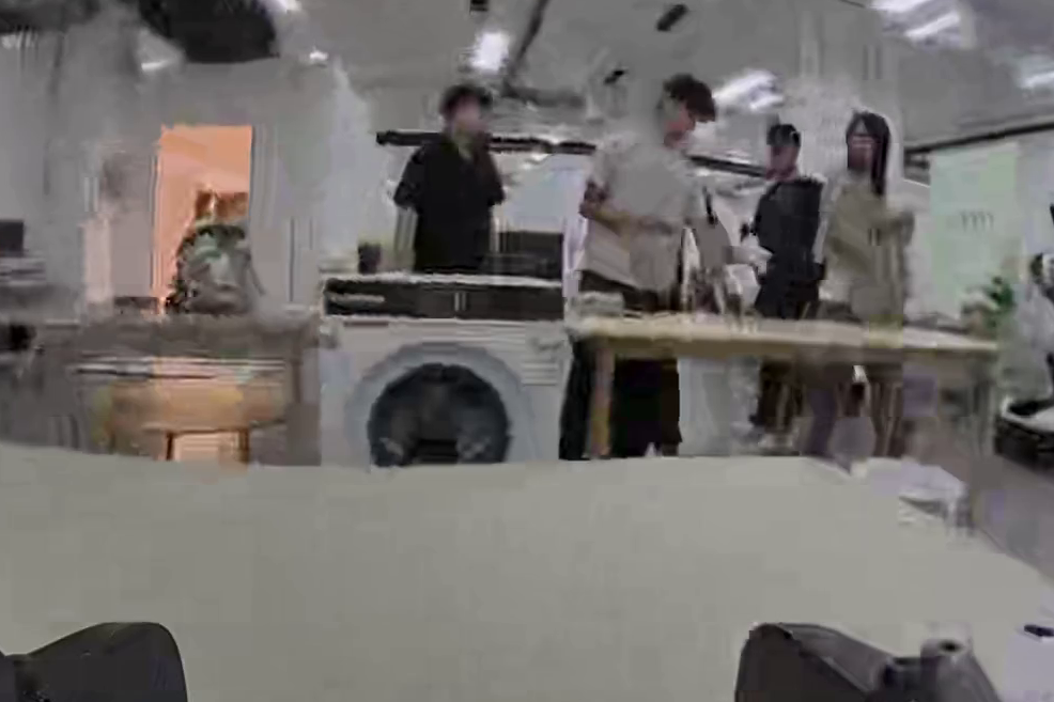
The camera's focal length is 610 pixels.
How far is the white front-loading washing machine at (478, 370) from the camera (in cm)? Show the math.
Actual span ≈ 58.3 cm
Edge pixels: (321, 370), (566, 370)
Span in the image = 566 - 321 = 245 px
Depth = focal length × actual span / span in the image = 610 × 58.3 / 245 = 145.2 cm
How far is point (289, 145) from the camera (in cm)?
605.4
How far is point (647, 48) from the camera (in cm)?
827.3
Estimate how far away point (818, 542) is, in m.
0.638
